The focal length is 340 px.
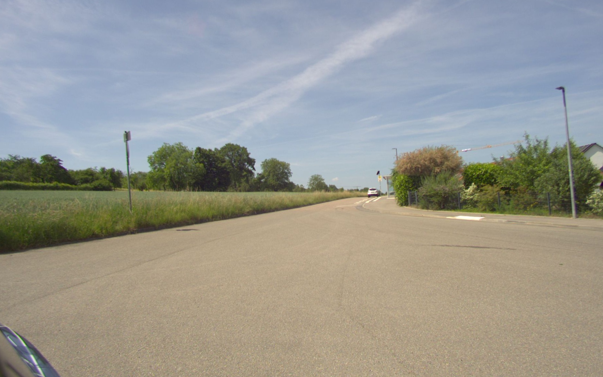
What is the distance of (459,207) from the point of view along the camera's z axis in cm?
2271

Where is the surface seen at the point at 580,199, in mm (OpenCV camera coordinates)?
(13719, 502, 16820)

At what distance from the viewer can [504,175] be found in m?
25.2

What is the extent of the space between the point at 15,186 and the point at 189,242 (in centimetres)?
8184

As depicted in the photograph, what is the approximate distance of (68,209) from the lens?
968cm

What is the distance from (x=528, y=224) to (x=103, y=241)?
17251 millimetres

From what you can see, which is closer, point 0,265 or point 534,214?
point 0,265

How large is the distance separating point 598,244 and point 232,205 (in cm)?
1600

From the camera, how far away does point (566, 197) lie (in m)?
17.4

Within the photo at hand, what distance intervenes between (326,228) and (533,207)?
11705 mm

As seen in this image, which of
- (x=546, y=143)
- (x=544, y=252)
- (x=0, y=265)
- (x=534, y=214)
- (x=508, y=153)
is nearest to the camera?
(x=0, y=265)

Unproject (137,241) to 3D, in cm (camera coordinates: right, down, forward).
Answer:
(-493, 155, 1023)

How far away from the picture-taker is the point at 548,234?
11.7 meters

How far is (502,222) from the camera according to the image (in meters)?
16.6

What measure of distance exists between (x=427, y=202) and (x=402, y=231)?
11.9 meters

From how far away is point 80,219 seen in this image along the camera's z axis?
10666 millimetres

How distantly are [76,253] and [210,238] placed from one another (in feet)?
12.1

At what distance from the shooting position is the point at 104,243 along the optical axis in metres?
9.97

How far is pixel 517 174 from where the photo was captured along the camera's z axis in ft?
72.1

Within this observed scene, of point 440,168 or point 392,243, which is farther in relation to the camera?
point 440,168

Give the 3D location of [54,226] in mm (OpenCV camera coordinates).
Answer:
(-6931, 1026, 9515)

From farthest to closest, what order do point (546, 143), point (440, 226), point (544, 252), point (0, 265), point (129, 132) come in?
point (546, 143) → point (440, 226) → point (129, 132) → point (544, 252) → point (0, 265)
